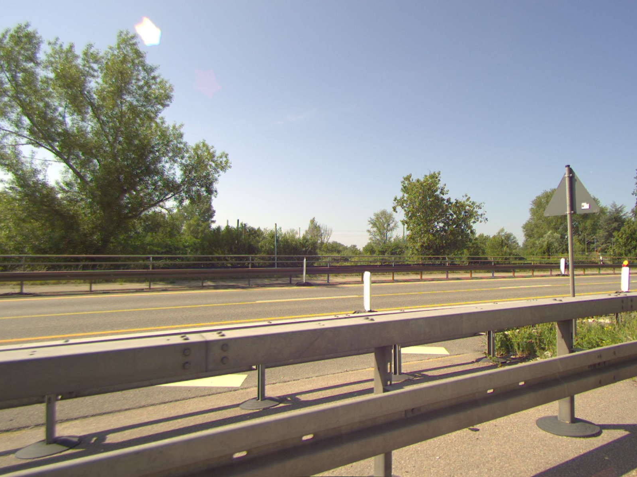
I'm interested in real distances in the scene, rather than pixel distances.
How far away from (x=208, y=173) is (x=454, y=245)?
19749 millimetres

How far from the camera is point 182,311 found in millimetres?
10867

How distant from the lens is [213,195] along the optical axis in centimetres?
2277

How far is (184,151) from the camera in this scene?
23854 millimetres

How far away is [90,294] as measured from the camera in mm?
13709

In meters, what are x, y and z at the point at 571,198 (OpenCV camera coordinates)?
(4.06, -0.62, 6.04)

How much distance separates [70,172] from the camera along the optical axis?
68.2 ft

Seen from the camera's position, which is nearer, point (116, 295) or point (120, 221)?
point (116, 295)

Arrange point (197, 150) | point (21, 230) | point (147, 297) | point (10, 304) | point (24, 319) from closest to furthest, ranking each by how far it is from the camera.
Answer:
point (24, 319), point (10, 304), point (147, 297), point (21, 230), point (197, 150)

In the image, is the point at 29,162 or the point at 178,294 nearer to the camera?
the point at 178,294

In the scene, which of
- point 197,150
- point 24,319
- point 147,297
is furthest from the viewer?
point 197,150

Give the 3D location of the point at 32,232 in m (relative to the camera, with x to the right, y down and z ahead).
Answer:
(-13.14, -0.27, 19.02)

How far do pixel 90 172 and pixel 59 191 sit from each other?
8.92 feet

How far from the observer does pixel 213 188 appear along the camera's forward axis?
2280cm

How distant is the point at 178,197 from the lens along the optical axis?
2516 cm

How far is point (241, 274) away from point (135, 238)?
838cm

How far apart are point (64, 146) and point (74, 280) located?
7145 millimetres

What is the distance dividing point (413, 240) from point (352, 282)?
1466cm

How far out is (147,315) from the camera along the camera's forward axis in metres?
10.3

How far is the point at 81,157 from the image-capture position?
2034 centimetres

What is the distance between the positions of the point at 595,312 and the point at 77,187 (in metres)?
23.5

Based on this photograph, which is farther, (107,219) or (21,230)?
(107,219)

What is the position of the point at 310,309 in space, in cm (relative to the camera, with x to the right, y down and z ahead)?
(-22, 197, 1128)
